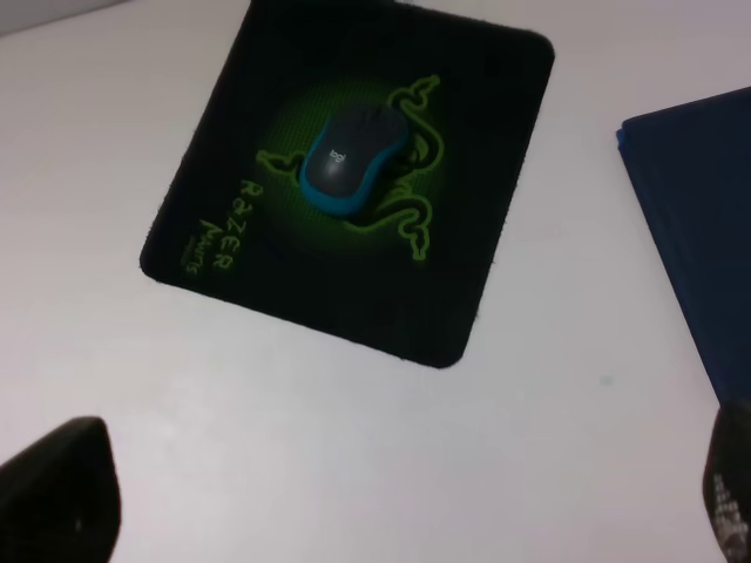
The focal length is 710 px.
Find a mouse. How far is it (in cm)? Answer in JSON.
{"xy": [360, 135], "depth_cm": 50.1}
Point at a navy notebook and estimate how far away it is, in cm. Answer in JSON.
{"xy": [687, 153], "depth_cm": 50.3}
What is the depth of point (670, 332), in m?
0.481
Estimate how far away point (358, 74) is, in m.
0.558
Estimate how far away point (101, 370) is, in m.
0.506
